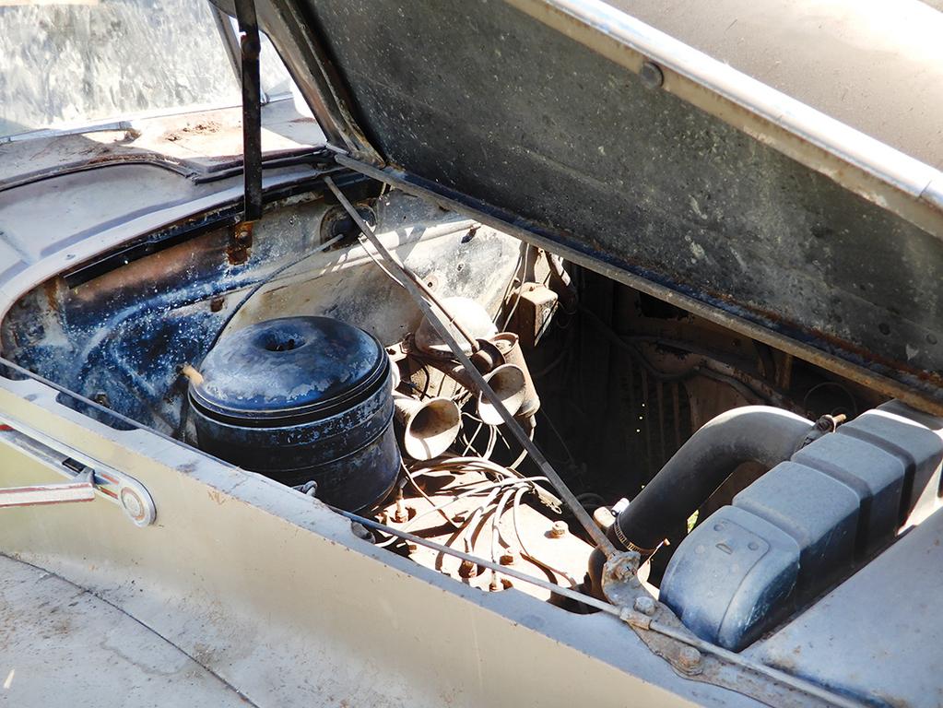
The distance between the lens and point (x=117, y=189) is 221 cm.
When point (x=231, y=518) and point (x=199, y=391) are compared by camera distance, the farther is point (x=199, y=391).
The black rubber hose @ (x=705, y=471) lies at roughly 171 cm from the camera.
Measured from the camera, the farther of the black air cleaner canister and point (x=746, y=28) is the black air cleaner canister.
